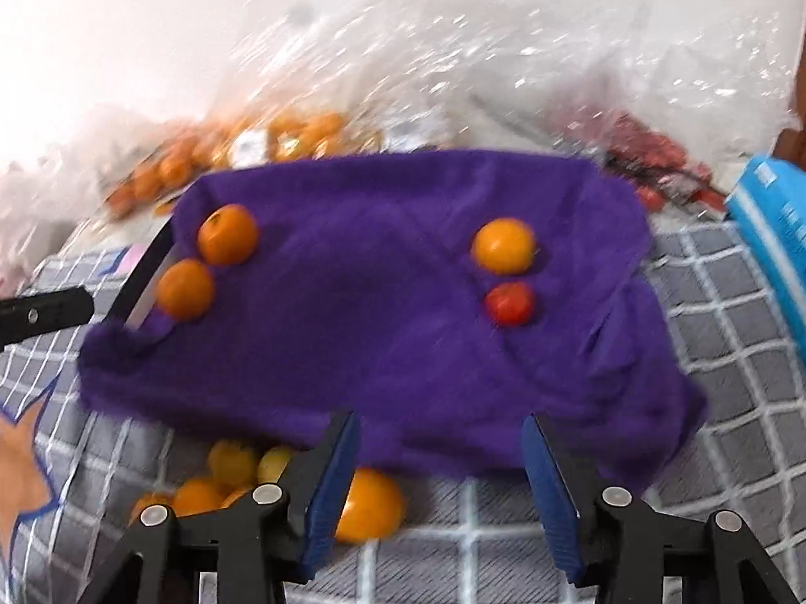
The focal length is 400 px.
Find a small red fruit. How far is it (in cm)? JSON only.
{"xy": [512, 301], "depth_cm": 19.6}
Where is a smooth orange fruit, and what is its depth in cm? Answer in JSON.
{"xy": [184, 292], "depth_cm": 20.9}
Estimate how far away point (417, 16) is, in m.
0.250
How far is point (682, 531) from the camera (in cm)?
6.3
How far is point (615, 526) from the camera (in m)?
0.067
